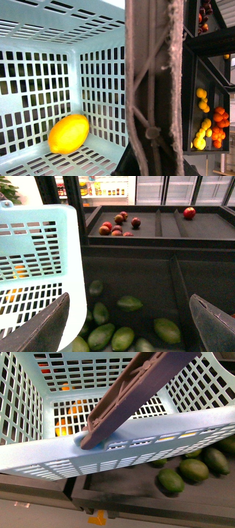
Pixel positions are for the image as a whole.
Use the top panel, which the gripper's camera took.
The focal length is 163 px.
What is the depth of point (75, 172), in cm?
26.0
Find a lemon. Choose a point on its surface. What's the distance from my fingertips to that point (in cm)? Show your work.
Where the fingertips would meet: pixel (146, 128), depth ~ 10.2 cm
Lemon: pixel (68, 134), depth ~ 30.0 cm
Forward = object depth - fingertip depth = 30.0 - 10.2 = 19.8 cm
Right of the fingertips ~ -12.4 cm
Down from the fingertips ~ 4.8 cm
Distance = sqrt(forward**2 + right**2 + down**2) = sqrt(19.8**2 + (-12.4)**2 + 4.8**2) = 23.9 cm
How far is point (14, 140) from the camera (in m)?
0.275
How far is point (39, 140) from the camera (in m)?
0.309
